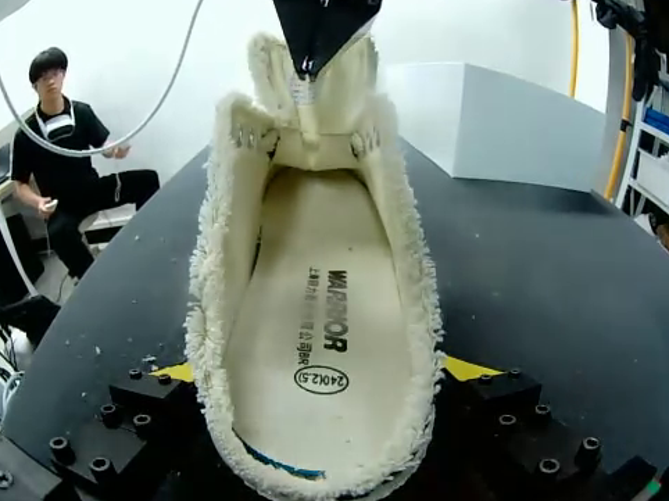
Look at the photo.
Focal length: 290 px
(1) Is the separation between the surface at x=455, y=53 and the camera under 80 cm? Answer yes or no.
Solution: No
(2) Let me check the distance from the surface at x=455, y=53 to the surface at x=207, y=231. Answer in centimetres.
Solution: 156.3
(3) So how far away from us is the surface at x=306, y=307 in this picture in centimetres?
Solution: 11.1
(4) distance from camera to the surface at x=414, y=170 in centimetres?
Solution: 34.9
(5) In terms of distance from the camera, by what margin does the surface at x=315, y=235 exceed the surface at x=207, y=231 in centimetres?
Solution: 4.6
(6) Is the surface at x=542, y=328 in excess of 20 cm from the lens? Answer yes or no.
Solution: No
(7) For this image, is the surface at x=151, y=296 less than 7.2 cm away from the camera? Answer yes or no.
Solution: No
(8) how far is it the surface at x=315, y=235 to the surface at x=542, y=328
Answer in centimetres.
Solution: 13.9
